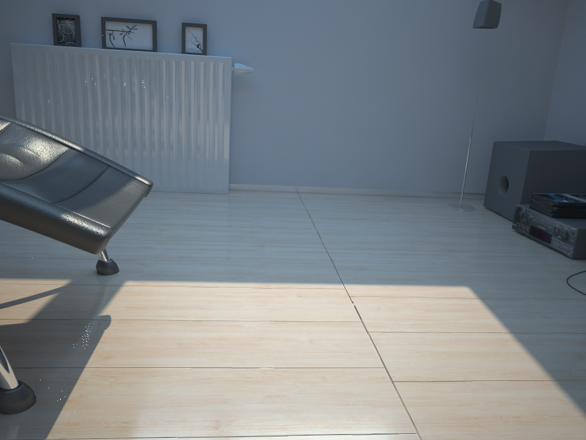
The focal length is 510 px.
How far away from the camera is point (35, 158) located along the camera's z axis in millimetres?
1384

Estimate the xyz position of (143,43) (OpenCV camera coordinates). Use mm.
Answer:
(-856, -1009, 2902)

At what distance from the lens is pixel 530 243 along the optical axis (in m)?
2.45

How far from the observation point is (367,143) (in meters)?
3.23

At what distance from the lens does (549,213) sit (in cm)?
238

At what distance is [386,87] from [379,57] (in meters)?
0.19

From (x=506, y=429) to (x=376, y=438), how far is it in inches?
11.4

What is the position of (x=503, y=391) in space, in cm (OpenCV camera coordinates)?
(50, 41, 121)

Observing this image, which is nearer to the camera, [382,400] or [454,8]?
[382,400]

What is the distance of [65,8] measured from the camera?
9.37ft

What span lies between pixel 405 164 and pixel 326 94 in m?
0.69

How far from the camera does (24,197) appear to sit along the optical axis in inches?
40.7

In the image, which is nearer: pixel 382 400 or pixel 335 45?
pixel 382 400

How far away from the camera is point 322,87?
3.11m

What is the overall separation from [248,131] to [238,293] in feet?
5.47

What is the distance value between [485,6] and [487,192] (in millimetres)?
1062

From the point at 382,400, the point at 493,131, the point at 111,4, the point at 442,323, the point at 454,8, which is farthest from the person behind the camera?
the point at 493,131

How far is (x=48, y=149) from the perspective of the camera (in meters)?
1.47

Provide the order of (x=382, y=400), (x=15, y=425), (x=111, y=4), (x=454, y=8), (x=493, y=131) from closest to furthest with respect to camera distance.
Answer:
(x=15, y=425)
(x=382, y=400)
(x=111, y=4)
(x=454, y=8)
(x=493, y=131)

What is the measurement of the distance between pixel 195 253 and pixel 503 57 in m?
2.35

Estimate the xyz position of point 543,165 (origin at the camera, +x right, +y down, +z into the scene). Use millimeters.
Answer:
(1337, -288, 2705)

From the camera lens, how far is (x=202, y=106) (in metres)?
2.95
